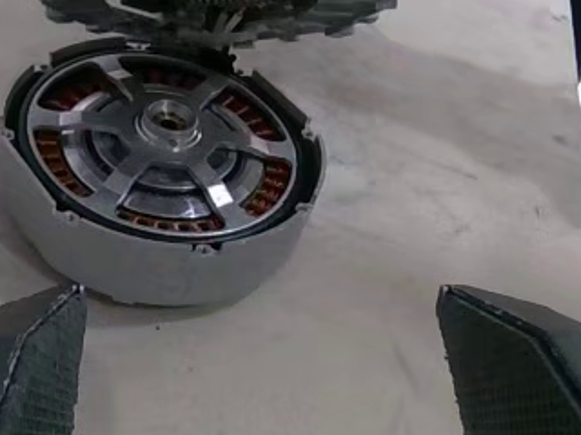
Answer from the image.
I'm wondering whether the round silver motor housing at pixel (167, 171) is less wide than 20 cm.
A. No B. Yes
B
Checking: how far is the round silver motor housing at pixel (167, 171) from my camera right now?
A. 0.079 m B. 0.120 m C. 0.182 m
C
